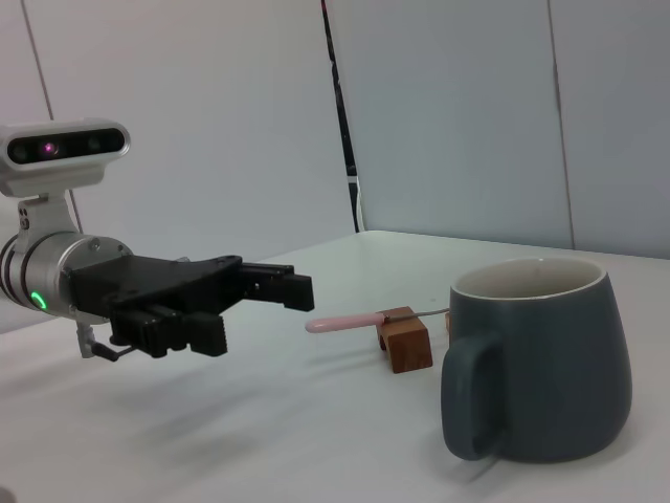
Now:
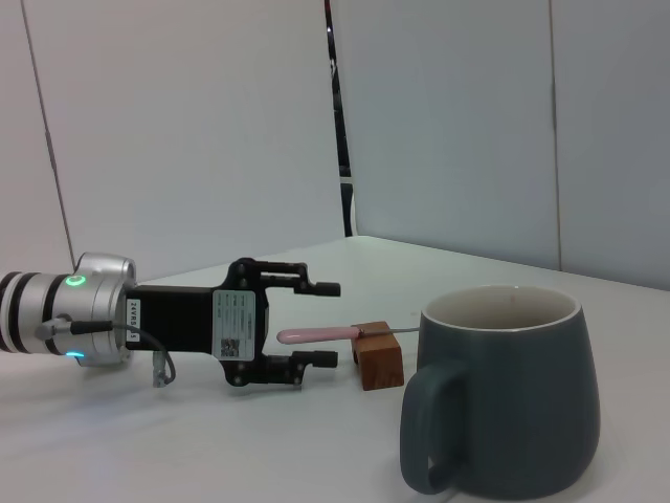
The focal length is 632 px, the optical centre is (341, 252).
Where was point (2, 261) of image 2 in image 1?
hidden
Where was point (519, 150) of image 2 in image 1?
[525, 134]
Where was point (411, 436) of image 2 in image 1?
[453, 404]
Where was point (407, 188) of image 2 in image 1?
[415, 180]
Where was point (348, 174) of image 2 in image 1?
[354, 173]
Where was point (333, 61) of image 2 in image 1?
[332, 61]
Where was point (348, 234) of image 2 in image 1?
[357, 230]
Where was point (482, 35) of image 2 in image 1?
[480, 23]
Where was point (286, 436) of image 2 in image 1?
[323, 420]
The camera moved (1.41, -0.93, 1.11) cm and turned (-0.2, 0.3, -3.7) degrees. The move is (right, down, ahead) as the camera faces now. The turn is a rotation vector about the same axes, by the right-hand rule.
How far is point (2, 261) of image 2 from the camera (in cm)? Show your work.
Same point in image 1: hidden, so can't triangulate
Depth by eye ≈ 77.9 cm
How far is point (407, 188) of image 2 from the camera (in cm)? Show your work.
Same point in image 1: (415, 180)
Lens distortion: small
Without the rotation = (415, 180) rotated by (0.2, -0.3, 3.7) degrees = (416, 183)
Disparity in x = 416 − 407 = 9 px, too small to triangulate
Depth by eye ≈ 91.5 cm
